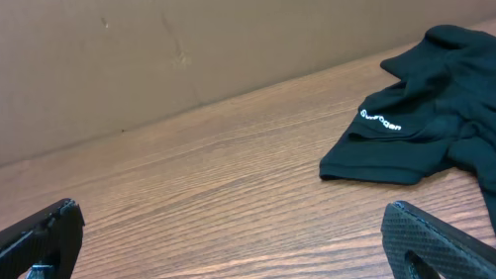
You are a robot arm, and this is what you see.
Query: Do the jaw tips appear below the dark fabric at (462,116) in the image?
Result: yes
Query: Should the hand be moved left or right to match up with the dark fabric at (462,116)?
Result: right
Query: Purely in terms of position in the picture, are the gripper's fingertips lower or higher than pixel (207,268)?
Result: higher
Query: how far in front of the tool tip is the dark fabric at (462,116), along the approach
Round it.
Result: 9 inches
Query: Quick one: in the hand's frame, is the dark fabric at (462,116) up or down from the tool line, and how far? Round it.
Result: down 3 inches
